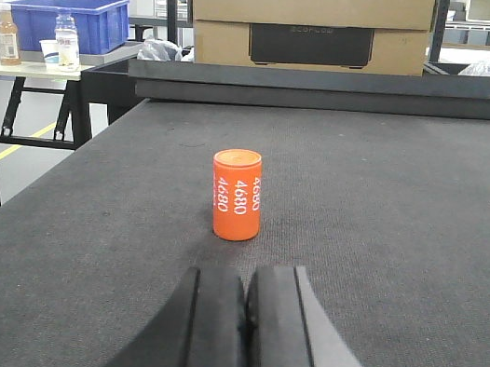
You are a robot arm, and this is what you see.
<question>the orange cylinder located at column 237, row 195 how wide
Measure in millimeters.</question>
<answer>Best guess: 44 millimeters.</answer>
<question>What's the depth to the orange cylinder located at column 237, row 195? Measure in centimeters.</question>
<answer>42.3 centimeters.</answer>
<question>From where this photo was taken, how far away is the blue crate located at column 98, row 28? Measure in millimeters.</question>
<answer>It's roughly 1531 millimeters from the lens.</answer>
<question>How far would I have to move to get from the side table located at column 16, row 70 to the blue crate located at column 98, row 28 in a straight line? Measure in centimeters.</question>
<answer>29.1 centimeters or so.</answer>
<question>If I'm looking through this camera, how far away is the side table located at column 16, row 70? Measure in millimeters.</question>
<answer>That's 1438 millimeters.</answer>
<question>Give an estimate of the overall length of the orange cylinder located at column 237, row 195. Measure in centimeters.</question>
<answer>I'd say 8.8 centimeters.</answer>
